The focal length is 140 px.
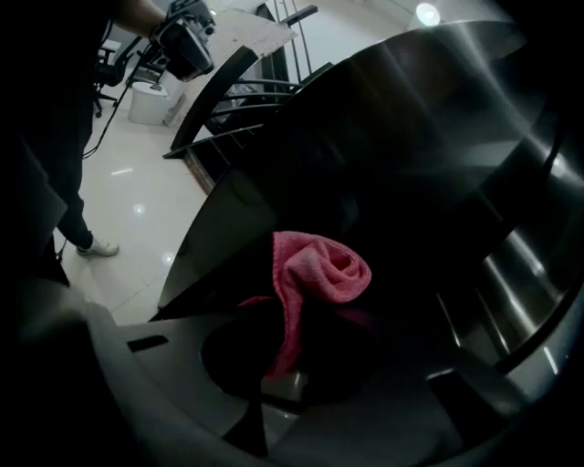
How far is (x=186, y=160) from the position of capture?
43.87 inches

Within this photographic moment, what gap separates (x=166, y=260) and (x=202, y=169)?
35.57 inches

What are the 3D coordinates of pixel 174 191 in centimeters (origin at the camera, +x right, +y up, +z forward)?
(-100.2, 30.8, 93.0)

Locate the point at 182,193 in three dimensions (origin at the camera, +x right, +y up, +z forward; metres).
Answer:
(-0.962, 0.300, 0.982)

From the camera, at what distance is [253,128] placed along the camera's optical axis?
61.15 inches

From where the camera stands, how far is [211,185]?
1148 millimetres

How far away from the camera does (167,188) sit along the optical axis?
0.89 m

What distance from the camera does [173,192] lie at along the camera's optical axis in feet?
3.03

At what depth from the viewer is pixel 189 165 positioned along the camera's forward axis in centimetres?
113.1

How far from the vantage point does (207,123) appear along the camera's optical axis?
5.788 ft

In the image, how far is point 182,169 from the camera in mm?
1072
